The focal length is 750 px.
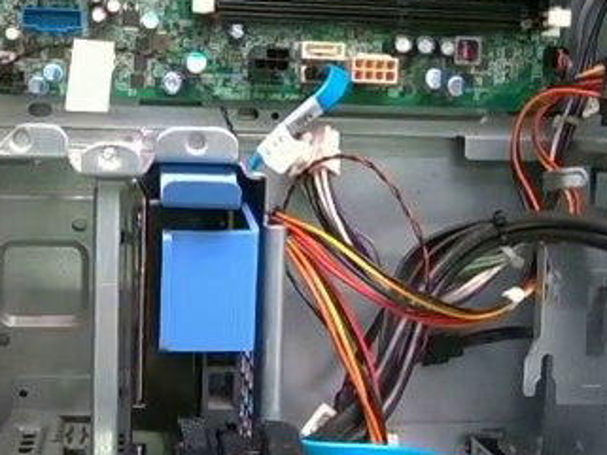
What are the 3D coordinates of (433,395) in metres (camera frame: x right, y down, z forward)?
(0.056, 0.073, 0.347)

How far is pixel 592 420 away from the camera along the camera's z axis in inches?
12.38

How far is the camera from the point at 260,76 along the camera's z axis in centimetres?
29.3

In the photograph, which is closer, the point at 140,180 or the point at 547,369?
the point at 140,180

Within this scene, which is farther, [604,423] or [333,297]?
[604,423]

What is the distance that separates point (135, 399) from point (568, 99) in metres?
0.226

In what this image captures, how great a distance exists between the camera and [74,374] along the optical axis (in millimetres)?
306

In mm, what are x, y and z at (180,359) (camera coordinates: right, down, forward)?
(-27, 29, 163)

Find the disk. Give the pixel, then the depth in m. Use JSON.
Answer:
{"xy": [210, 291], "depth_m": 0.159}

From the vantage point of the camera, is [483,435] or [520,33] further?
[483,435]

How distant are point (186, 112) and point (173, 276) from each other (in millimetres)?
150

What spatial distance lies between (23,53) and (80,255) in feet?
0.280

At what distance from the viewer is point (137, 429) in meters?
0.164

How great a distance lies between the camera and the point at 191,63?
0.283m

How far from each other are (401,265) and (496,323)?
0.255 feet

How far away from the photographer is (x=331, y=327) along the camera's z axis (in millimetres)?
252

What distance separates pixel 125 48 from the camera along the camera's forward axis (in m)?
0.279

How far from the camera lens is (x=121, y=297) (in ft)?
0.525
